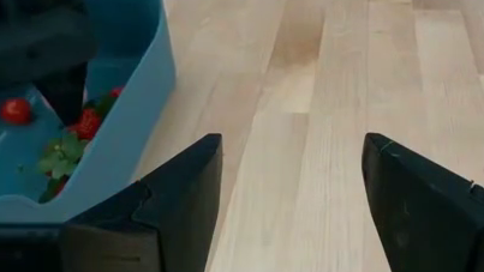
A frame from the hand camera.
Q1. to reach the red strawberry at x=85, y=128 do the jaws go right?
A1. no

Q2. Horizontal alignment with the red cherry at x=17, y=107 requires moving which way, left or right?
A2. left

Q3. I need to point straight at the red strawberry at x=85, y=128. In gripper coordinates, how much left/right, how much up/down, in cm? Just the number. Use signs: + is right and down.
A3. -15.1, 8.4

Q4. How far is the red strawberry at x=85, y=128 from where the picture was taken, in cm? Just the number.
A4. 31.3

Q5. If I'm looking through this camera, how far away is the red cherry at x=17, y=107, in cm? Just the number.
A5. 35.8

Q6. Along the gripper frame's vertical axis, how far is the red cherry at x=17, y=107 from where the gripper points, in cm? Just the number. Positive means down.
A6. 8.5

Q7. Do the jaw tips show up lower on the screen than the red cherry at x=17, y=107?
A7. yes

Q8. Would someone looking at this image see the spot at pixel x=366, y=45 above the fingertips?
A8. yes

